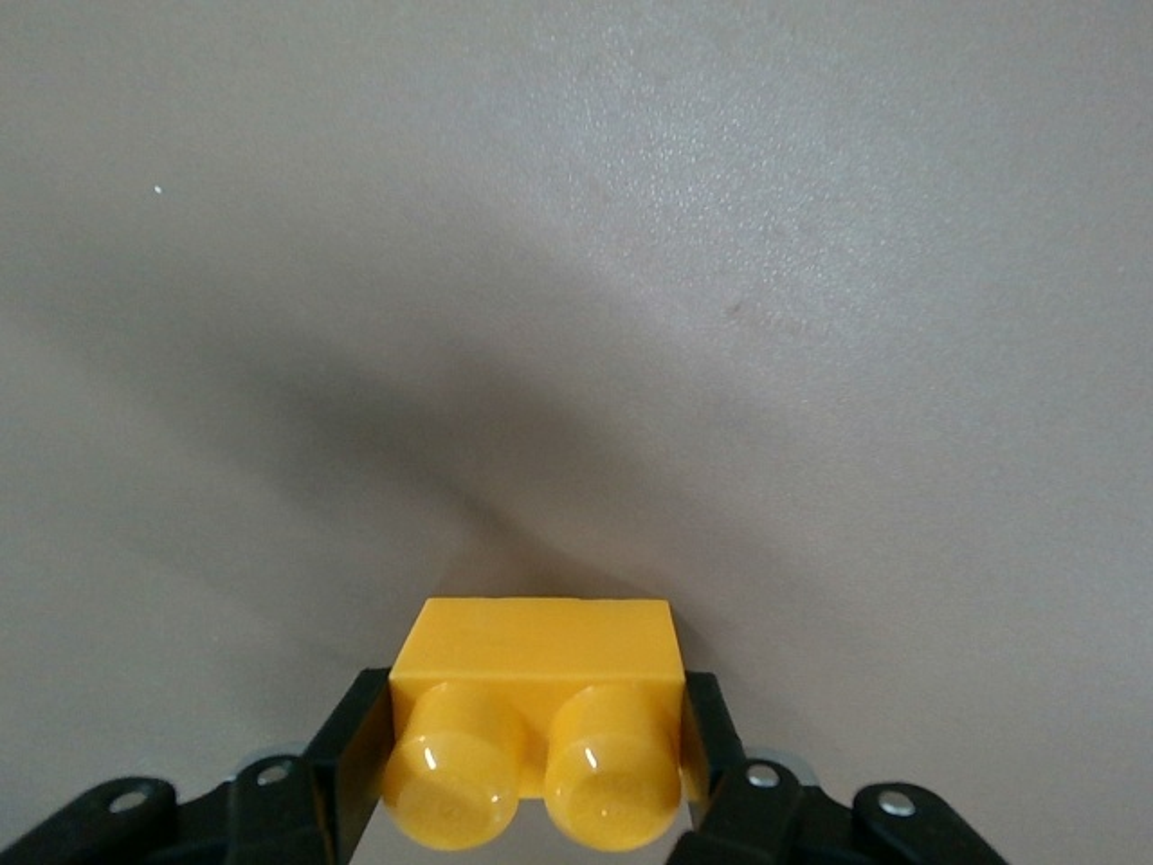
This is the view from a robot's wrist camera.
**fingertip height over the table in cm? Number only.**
2

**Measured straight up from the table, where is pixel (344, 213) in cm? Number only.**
0

